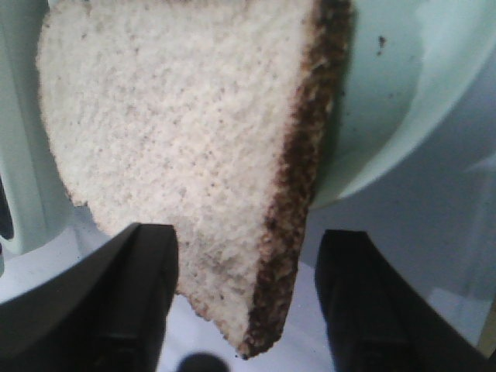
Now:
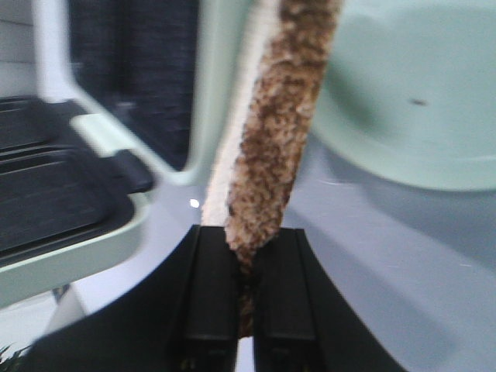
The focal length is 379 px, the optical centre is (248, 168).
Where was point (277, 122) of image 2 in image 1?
moved
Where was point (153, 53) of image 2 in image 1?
out of view
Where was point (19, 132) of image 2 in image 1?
out of view
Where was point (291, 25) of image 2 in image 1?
moved
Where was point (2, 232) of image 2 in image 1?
out of view
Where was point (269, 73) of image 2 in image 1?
moved
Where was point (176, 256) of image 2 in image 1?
on the gripper
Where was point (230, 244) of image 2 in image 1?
moved
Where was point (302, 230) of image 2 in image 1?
on the gripper
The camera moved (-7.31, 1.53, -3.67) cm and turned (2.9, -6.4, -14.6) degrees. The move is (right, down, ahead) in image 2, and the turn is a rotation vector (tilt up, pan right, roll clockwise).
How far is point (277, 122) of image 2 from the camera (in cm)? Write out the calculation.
Match in image 1: it moved, so can't triangulate
Estimated depth ≈ 9.3 cm
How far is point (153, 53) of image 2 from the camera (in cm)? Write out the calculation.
Match in image 1: out of view, so can't triangulate
Estimated depth ≈ 28.4 cm
